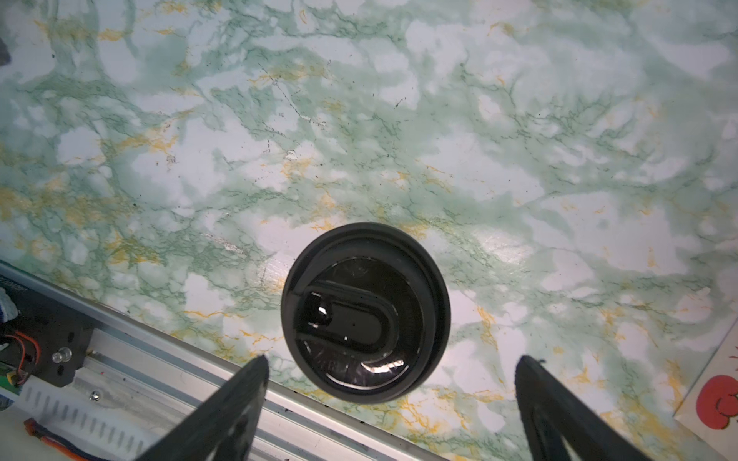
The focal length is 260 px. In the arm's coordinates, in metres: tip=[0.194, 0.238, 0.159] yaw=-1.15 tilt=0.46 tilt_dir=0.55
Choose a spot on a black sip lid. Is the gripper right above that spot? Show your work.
Black sip lid: pixel (364, 311)
Going straight down, the gripper lands at: (389, 339)
Error right in the image ≈ -0.011 m
Error up in the image ≈ 0.012 m
Image right, in the arm's axes = (cos(yaw), sin(yaw)) = (cos(-1.15), sin(-1.15)) = (0.408, -0.913)
Image up, in the arm's axes = (-sin(yaw), cos(yaw)) = (0.913, 0.408)
Move = error right · image right + error up · image up = -0.011 · (0.408, -0.913) + 0.012 · (0.913, 0.408) = (0.006, 0.015) m
Target = tip + move = (0.194, 0.238) + (0.006, 0.015) = (0.200, 0.253) m
Distance to move = √(0.006² + 0.015²) = 0.016 m
Lined up (within 0.02 m)? 0.016 < 0.02, so yes
